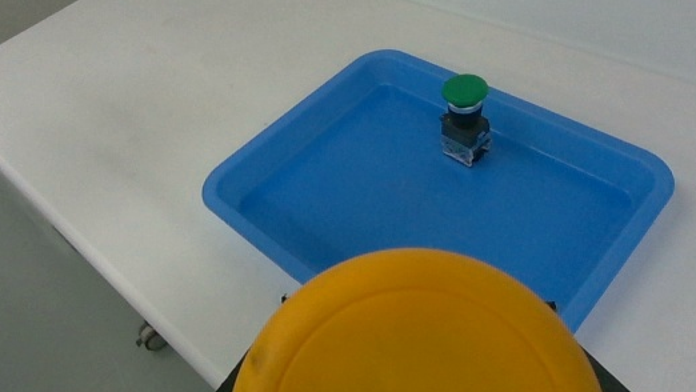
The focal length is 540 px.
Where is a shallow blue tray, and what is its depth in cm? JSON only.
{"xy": [348, 178], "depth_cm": 49.2}
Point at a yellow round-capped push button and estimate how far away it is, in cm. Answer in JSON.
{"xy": [414, 382], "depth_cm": 6.3}
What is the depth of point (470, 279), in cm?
6.6
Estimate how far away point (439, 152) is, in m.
0.49
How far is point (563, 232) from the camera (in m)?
0.41
